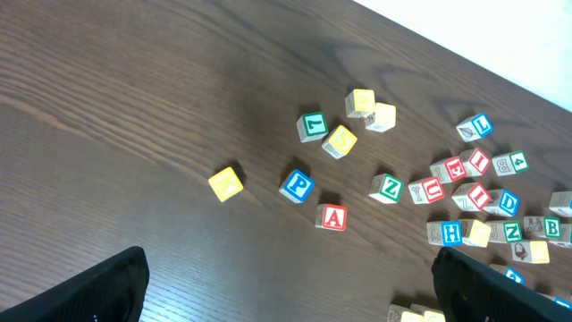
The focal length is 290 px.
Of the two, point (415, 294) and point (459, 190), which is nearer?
point (415, 294)

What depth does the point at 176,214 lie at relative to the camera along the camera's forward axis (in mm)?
345

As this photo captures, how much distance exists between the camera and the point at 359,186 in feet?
1.317

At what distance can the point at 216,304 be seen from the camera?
337 mm

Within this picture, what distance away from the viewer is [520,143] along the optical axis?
476 mm

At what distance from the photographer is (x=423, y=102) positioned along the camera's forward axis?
44.9cm

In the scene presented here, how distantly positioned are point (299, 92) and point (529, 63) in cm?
37.7

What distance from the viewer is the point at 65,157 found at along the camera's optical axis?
0.330m

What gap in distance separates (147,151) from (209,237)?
128mm

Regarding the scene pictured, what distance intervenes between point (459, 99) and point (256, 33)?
33.6 centimetres

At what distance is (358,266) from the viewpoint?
381 millimetres

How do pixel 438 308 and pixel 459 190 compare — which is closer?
pixel 438 308

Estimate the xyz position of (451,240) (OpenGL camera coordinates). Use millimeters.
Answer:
(218, -105, -384)

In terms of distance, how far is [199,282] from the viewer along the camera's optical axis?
1.108ft

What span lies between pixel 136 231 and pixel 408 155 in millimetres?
376

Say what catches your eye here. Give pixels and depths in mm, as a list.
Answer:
- cube (332,217): 354 mm

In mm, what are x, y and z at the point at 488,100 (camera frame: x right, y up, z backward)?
(333, 101, -478)

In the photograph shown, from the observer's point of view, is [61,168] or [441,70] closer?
[61,168]
